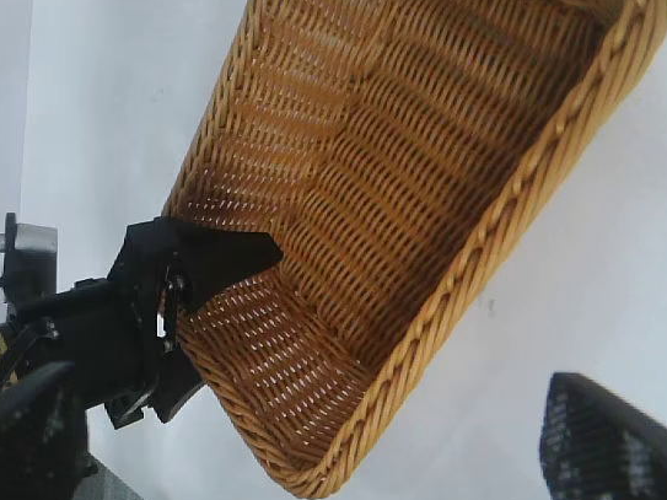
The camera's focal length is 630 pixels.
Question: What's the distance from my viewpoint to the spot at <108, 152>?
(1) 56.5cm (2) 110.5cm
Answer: (1)

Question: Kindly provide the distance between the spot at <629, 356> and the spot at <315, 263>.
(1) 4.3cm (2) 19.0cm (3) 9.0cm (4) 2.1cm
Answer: (2)

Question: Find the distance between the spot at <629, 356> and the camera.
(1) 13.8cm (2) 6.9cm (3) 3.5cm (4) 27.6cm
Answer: (4)

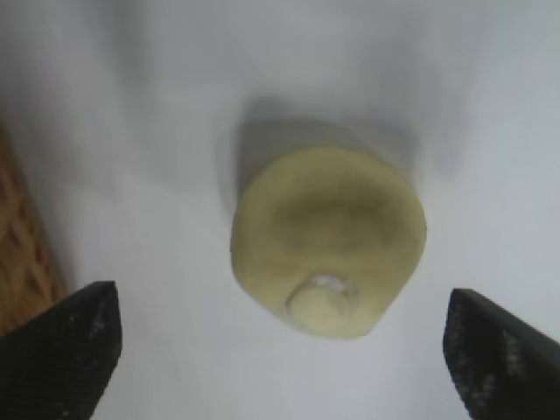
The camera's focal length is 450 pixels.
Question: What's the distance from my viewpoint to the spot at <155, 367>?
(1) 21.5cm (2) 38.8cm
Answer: (1)

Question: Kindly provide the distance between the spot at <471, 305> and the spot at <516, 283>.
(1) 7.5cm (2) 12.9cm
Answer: (1)

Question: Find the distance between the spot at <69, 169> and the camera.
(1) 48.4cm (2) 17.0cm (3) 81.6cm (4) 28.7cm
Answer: (2)

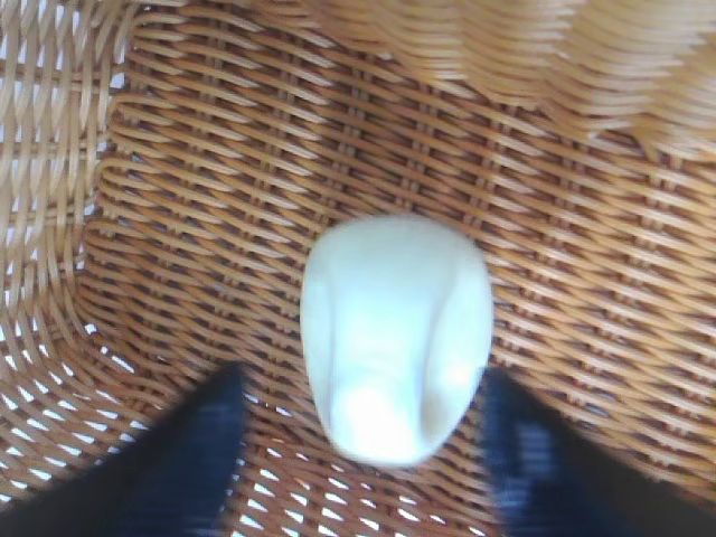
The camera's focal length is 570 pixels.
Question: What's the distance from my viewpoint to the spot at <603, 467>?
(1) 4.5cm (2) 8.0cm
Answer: (2)

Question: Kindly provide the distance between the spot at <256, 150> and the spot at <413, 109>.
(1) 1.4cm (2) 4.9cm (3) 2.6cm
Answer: (2)

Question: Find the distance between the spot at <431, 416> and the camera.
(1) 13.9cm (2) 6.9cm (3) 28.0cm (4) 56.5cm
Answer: (1)

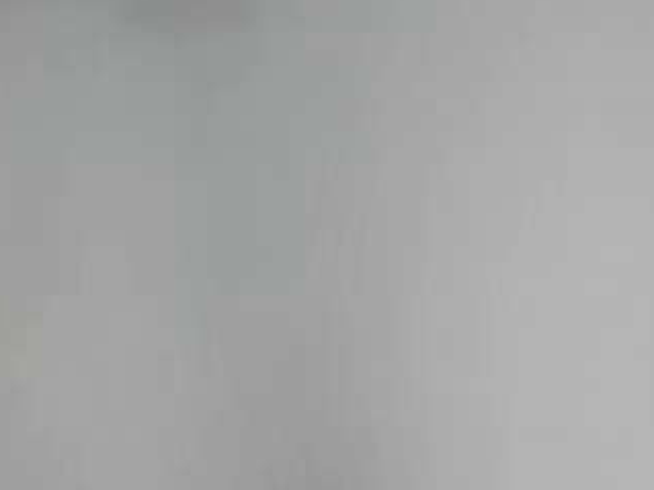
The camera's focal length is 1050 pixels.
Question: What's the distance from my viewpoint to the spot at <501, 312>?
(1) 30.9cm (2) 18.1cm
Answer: (1)

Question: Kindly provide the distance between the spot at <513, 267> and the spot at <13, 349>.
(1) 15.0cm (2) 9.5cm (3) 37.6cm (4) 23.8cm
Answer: (1)

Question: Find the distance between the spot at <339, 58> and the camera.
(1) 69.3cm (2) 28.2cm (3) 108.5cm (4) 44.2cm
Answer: (2)

